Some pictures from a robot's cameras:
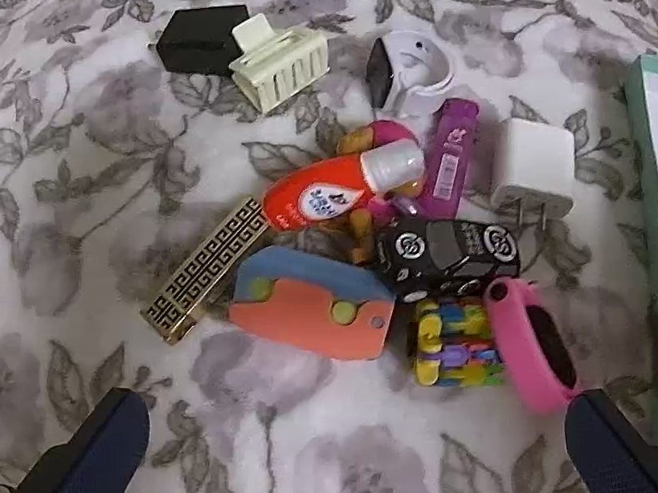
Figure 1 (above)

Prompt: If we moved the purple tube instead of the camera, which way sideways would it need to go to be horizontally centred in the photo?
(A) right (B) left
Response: B

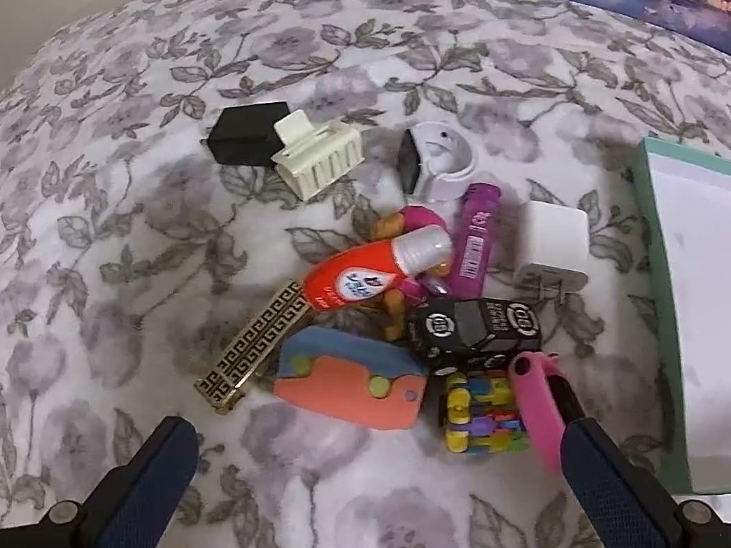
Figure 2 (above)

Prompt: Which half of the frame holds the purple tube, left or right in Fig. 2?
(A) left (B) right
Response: B

